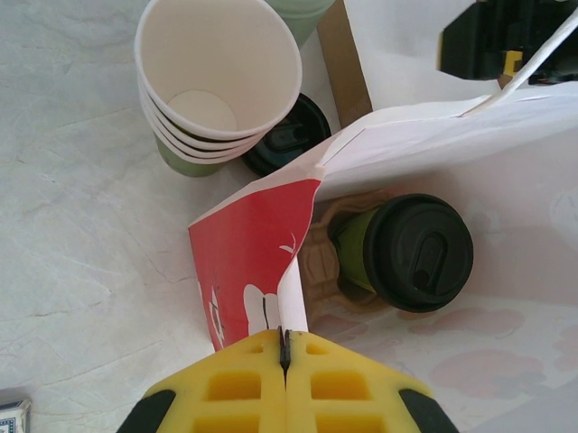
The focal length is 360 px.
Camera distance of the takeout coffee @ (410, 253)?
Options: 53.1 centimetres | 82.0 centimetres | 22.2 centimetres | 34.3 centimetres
22.2 centimetres

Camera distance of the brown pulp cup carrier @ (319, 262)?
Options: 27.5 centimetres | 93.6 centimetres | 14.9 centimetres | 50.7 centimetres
27.5 centimetres

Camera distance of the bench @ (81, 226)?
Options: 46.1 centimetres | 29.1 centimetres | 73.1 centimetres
29.1 centimetres

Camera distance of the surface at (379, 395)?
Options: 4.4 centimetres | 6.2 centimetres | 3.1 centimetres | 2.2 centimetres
6.2 centimetres

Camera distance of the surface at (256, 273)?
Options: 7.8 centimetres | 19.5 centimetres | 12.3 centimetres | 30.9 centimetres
12.3 centimetres

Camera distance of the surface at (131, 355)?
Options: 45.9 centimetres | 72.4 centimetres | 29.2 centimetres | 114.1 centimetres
29.2 centimetres

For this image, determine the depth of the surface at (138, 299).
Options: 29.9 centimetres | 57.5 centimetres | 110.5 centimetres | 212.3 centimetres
29.9 centimetres

